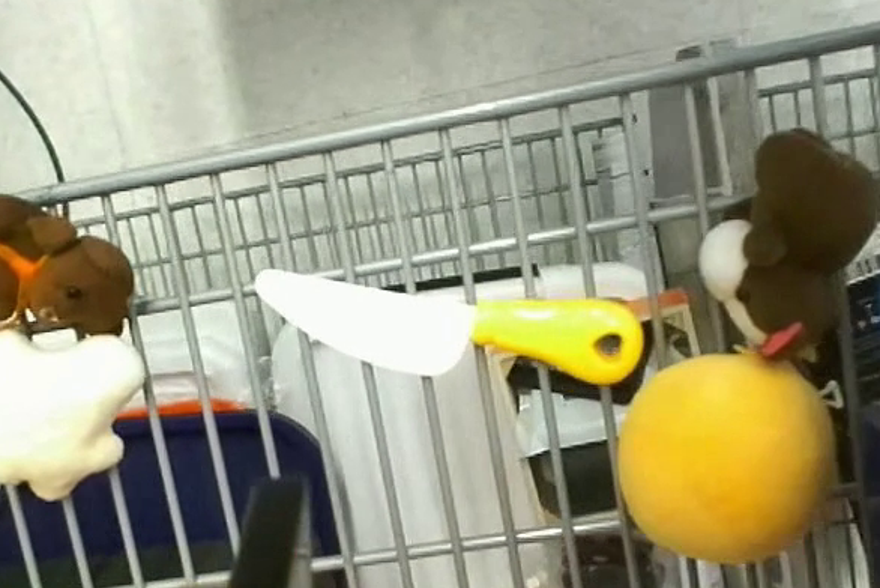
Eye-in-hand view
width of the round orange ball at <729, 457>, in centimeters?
About 6.3 cm.
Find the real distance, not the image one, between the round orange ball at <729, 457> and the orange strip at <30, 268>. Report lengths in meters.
0.229 m
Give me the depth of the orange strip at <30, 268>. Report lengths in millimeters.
Approximately 361 mm.
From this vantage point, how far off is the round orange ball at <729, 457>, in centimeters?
32.0 cm or so.
